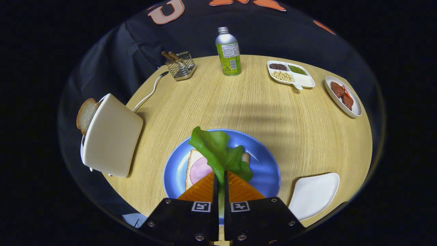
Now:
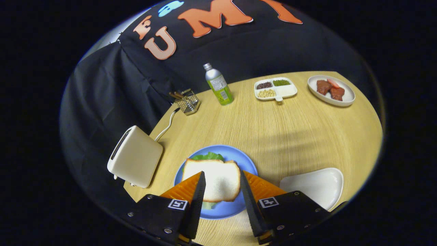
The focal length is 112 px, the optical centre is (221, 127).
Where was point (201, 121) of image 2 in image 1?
[196, 90]
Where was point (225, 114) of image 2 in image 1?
[231, 87]
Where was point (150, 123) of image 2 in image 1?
[131, 89]
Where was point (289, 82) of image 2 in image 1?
[305, 73]
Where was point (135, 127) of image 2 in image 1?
[109, 95]
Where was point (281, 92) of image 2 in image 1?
[298, 80]
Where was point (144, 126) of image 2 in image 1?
[122, 93]
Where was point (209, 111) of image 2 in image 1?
[208, 79]
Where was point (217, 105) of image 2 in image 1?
[218, 74]
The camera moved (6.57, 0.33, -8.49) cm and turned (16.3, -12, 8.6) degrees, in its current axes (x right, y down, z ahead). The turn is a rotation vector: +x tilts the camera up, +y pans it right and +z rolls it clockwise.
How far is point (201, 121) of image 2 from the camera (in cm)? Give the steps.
Same point in image 1: (196, 90)
Lens distortion: too large to triangulate
Depth by eye ≈ 45.1 cm
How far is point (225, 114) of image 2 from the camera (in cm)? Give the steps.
Same point in image 1: (231, 87)
Lens distortion: too large to triangulate
Depth by eye ≈ 40.7 cm
